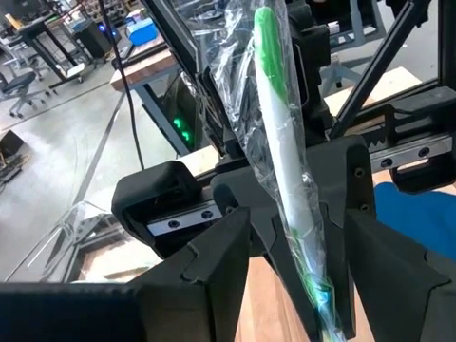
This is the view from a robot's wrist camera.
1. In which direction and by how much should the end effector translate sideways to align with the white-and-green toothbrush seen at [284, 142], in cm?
0.6 left
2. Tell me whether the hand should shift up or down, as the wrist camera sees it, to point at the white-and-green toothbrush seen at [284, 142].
up
